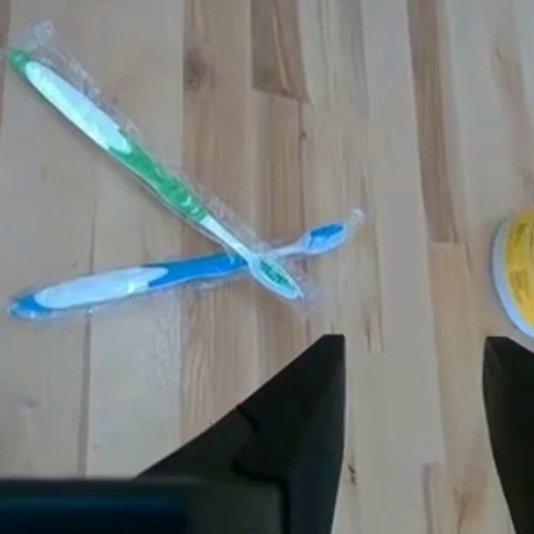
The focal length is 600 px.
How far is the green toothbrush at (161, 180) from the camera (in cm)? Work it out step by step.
Actual size ≈ 19.4 cm
Endpoints: (11, 49), (297, 299)
Size in pixels = √((297 − 11)² + (299 − 49)²) = 380 px
Distance = focal length × actual size / size in pixels = 600 × 19.4 / 380 = 30.6 cm
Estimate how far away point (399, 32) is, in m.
0.449
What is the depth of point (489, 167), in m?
0.475
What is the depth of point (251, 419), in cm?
7.1
